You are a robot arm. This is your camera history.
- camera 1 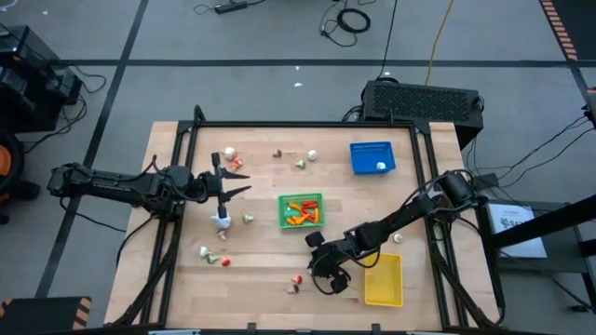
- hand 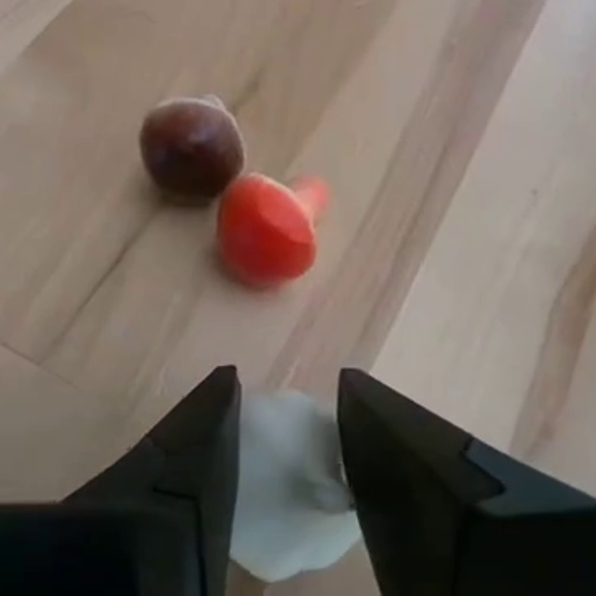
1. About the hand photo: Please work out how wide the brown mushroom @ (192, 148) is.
2.6 cm
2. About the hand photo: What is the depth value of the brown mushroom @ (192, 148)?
13.2 cm
